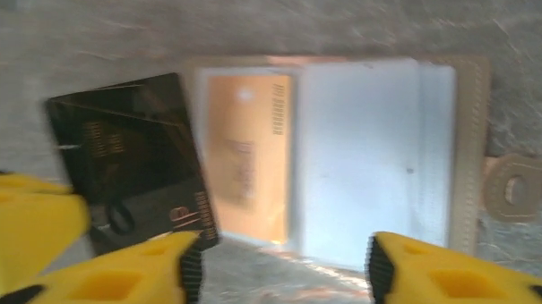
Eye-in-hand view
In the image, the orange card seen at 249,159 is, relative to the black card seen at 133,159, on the right.
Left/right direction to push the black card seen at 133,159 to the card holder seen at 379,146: right.
